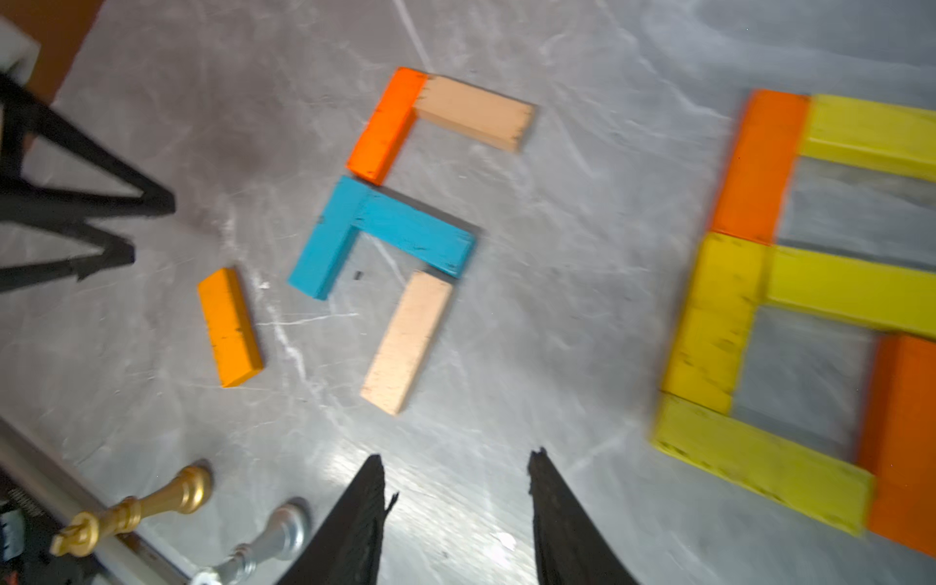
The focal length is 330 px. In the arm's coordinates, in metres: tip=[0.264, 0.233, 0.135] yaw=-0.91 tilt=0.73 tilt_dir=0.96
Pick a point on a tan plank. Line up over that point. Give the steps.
Tan plank: pixel (411, 330)
Going straight down, the gripper lands at: (507, 416)
Gap right in the picture ≈ -0.062 m
Gap up in the picture ≈ 0.051 m
Picture right, in the arm's axes = (cos(yaw), sin(yaw)) = (cos(-0.91), sin(-0.91)) = (0.614, -0.790)
Picture up, in the arm's axes = (-sin(yaw), cos(yaw)) = (0.790, 0.614)
Move = gap right × picture right + gap up × picture up = -0.062 × (0.614, -0.790) + 0.051 × (0.790, 0.614) = (0.002, 0.080) m
Goal = tip + move = (0.264, 0.233) + (0.002, 0.080) = (0.266, 0.313) m
Length of the move = √(0.002² + 0.080²) = 0.080 m
Lined up before the move (within 0.02 m)? 0.080 ≥ 0.02, so no
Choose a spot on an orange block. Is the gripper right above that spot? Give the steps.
Orange block: pixel (378, 145)
Going straight down, the gripper lands at: (507, 416)
Gap right in the picture ≈ -0.093 m
Gap up in the picture ≈ 0.185 m
Picture right, in the arm's axes = (cos(yaw), sin(yaw)) = (cos(-0.91), sin(-0.91)) = (0.614, -0.790)
Picture up, in the arm's axes = (-sin(yaw), cos(yaw)) = (0.790, 0.614)
Move = gap right × picture right + gap up × picture up = -0.093 × (0.614, -0.790) + 0.185 × (0.790, 0.614) = (0.089, 0.187) m
Goal = tip + move = (0.264, 0.233) + (0.089, 0.187) = (0.353, 0.420) m
Length of the move = √(0.089² + 0.187²) = 0.207 m
Lined up (within 0.02 m)? 0.207 ≥ 0.02, so no
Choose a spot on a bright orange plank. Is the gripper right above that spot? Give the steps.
Bright orange plank: pixel (238, 360)
Going straight down, the gripper lands at: (507, 416)
Gap right in the picture ≈ -0.200 m
Gap up in the picture ≈ 0.031 m
Picture right, in the arm's axes = (cos(yaw), sin(yaw)) = (cos(-0.91), sin(-0.91)) = (0.614, -0.790)
Picture up, in the arm's axes = (-sin(yaw), cos(yaw)) = (0.790, 0.614)
Move = gap right × picture right + gap up × picture up = -0.200 × (0.614, -0.790) + 0.031 × (0.790, 0.614) = (-0.098, 0.177) m
Goal = tip + move = (0.264, 0.233) + (-0.098, 0.177) = (0.166, 0.410) m
Length of the move = √((-0.098)² + 0.177²) = 0.202 m
Lined up (within 0.02 m)? 0.202 ≥ 0.02, so no
